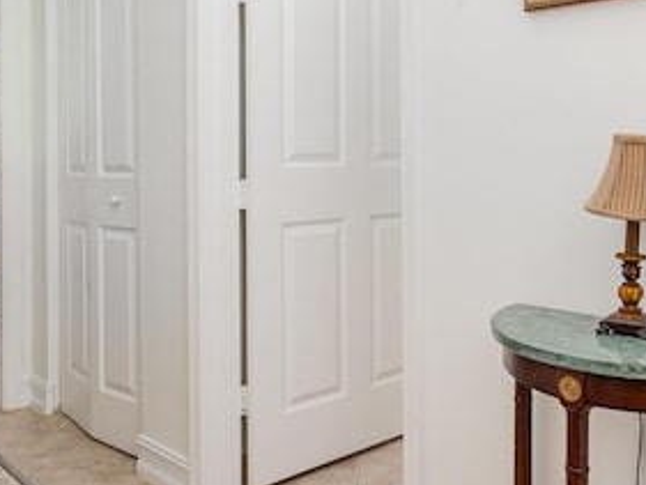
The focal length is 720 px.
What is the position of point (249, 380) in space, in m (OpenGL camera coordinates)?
(-0.21, -0.42, -2.41)

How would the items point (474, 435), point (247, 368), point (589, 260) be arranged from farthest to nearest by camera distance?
1. point (247, 368)
2. point (474, 435)
3. point (589, 260)

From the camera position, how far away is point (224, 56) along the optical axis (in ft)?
7.34

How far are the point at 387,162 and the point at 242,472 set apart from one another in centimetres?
112

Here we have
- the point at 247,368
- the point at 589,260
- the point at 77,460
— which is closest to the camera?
the point at 589,260

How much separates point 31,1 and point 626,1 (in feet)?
9.19

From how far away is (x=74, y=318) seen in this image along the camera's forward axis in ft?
10.4

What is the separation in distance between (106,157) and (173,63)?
2.04 feet

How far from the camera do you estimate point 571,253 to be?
1.32 m

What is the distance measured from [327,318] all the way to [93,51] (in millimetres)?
1357

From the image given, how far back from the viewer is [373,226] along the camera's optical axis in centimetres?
261

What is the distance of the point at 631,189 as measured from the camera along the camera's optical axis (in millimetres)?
1060

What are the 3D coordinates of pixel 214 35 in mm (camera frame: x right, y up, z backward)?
(-320, 632, -2218)

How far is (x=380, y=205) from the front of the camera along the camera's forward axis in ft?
8.57

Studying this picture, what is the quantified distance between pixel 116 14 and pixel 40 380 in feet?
5.26

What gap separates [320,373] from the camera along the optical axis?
8.39ft

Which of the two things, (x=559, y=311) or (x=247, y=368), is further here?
(x=247, y=368)

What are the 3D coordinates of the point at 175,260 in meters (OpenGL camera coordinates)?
(-0.45, -0.05, -2.44)

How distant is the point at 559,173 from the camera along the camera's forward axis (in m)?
1.31

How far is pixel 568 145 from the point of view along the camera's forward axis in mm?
1290

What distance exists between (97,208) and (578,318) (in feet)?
6.85

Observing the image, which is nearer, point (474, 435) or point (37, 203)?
point (474, 435)

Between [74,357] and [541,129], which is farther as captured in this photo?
[74,357]
